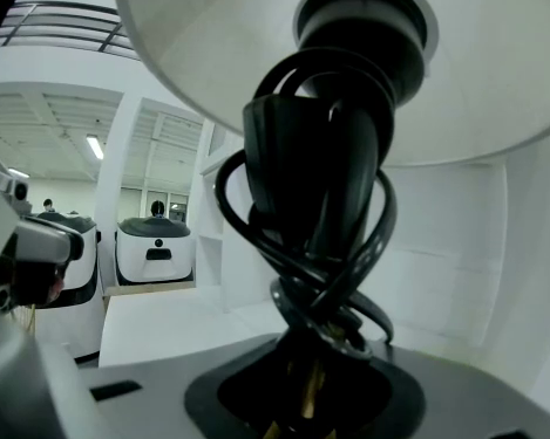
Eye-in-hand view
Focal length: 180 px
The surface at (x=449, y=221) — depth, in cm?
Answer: 29.0 centimeters from the camera.
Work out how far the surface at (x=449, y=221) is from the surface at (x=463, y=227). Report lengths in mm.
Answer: Approximately 36 millimeters.
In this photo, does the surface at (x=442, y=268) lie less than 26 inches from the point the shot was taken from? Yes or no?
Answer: Yes
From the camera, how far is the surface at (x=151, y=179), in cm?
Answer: It's roughly 516.2 centimeters from the lens.
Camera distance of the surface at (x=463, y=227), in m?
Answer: I'd say 0.264 meters.
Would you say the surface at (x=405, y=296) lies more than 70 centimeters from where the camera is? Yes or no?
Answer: No
